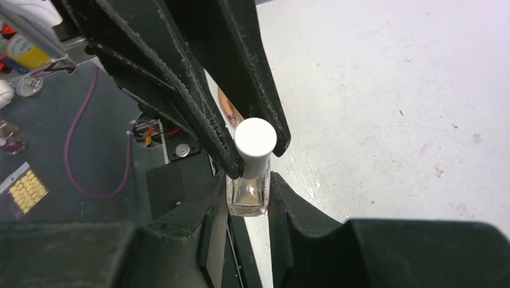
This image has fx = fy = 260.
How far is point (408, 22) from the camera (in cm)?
57.2
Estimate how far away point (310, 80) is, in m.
0.554
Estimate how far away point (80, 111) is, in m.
0.613
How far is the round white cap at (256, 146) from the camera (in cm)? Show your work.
Real size ≈ 1.4 cm
Opposite edges: (238, 151), (276, 142)
Size in the image = √((276 − 238)² + (151 − 142)²) = 39 px
Distance = focal length × real size / size in the image = 260 × 1.4 / 39 = 9.3 cm
